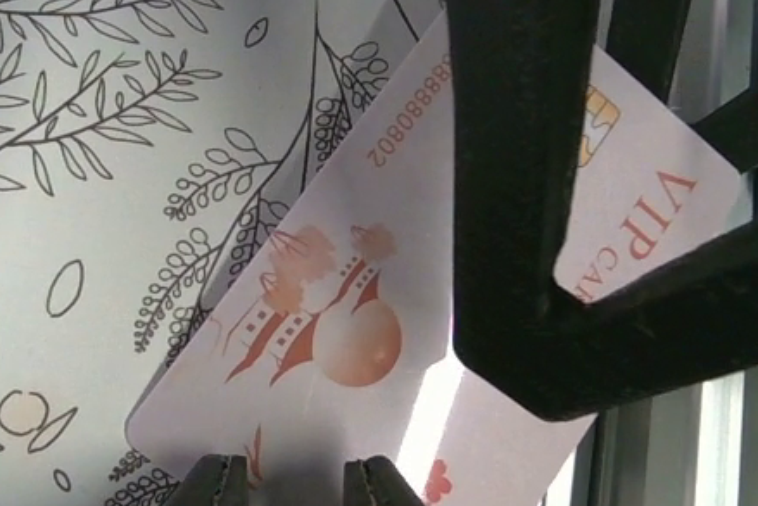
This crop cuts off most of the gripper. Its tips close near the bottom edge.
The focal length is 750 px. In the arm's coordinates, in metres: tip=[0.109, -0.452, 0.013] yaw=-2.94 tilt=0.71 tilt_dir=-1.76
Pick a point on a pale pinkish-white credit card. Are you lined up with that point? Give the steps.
Pale pinkish-white credit card: at (320, 379)
Going straight down, the gripper lands at: (288, 495)
Gap right in the picture: about 0.004 m
Gap up in the picture: about 0.015 m
Picture right, in the arm's axes = (cos(yaw), sin(yaw)) = (cos(-2.94), sin(-2.94)) = (-0.980, -0.200)
Picture up, in the arm's axes = (-sin(yaw), cos(yaw)) = (0.200, -0.980)
Move = gap right * picture right + gap up * picture up = 0.004 * (-0.980, -0.200) + 0.015 * (0.200, -0.980) = (-0.001, -0.015) m
New position = tip + move = (0.109, -0.452) + (-0.001, -0.015) = (0.108, -0.467) m
Length of the move = sqrt((-0.001)^2 + (-0.015)^2) = 0.015 m
Lined up (within 0.02 m)? 0.015 < 0.02, so yes
